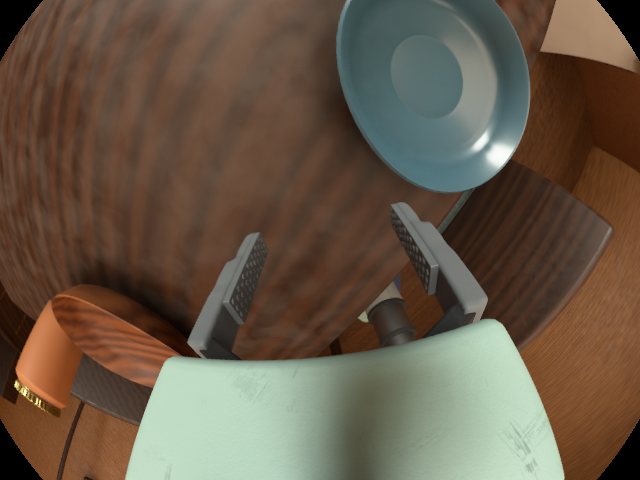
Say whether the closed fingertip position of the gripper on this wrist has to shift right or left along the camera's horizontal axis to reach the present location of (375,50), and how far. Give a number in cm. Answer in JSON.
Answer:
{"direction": "right", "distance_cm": 3.6}

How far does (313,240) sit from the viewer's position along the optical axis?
215mm

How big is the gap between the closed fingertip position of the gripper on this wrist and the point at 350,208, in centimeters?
7.4

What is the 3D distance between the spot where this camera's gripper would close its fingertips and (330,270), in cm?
11.5

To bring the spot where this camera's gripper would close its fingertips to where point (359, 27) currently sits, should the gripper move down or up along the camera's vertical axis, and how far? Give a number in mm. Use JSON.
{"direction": "up", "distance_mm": 133}

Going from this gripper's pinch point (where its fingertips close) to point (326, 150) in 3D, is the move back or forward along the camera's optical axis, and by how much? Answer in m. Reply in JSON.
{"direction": "forward", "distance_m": 0.032}

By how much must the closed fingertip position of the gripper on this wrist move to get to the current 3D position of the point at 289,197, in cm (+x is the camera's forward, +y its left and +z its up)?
(5.1, 3.0, 3.0)

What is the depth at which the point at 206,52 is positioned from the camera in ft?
0.342

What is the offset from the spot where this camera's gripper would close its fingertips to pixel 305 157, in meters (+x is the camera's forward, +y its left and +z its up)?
(0.033, 0.015, 0.059)

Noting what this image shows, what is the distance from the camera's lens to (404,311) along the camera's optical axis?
29.54 inches

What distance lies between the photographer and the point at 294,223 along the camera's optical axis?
201 millimetres

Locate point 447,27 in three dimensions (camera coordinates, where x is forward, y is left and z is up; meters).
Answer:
(0.098, -0.105, 0.174)

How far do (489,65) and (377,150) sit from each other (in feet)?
0.520

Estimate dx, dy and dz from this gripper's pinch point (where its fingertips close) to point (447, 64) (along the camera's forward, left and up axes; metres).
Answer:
(-0.012, -0.105, 0.142)

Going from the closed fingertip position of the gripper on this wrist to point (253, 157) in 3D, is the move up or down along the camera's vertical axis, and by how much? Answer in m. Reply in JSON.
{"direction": "up", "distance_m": 0.058}

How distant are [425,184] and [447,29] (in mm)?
143

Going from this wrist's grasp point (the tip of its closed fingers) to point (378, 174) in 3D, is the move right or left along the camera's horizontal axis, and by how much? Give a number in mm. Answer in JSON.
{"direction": "right", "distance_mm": 48}

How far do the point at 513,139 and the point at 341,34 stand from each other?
17.0 cm

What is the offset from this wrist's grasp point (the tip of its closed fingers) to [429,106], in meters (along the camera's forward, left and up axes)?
(0.011, -0.088, 0.105)

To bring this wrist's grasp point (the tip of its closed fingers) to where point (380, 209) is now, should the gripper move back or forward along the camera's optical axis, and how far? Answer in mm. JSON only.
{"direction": "forward", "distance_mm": 72}
